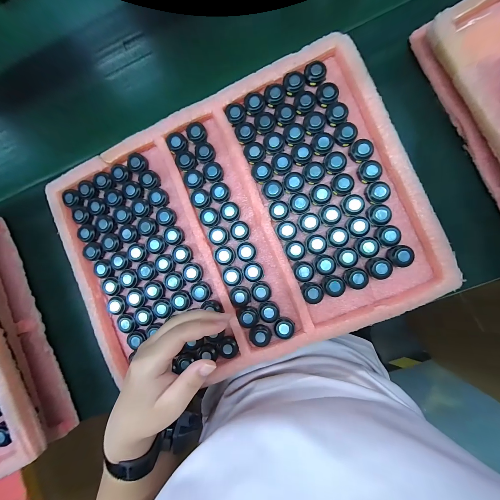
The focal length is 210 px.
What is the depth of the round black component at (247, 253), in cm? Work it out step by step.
Edges: (246, 242), (246, 262)
Real span ≈ 2.9 cm
Span in pixels = 262 - 242 = 20 px
Depth = focal length × real span / span in pixels = 210 × 2.9 / 20 = 30.4 cm
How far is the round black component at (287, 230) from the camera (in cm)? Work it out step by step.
Edges: (276, 230), (297, 230)
Real span ≈ 2.9 cm
Span in pixels = 297 - 276 = 21 px
Depth = focal length × real span / span in pixels = 210 × 2.9 / 21 = 29.0 cm
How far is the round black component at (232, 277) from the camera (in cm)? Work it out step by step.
Edges: (222, 276), (242, 276)
Real span ≈ 2.9 cm
Span in pixels = 242 - 222 = 20 px
Depth = focal length × real span / span in pixels = 210 × 2.9 / 20 = 30.4 cm
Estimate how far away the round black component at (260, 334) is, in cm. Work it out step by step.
Edges: (248, 335), (272, 335)
Real span ≈ 3.3 cm
Span in pixels = 272 - 248 = 24 px
Depth = focal length × real span / span in pixels = 210 × 3.3 / 24 = 28.9 cm
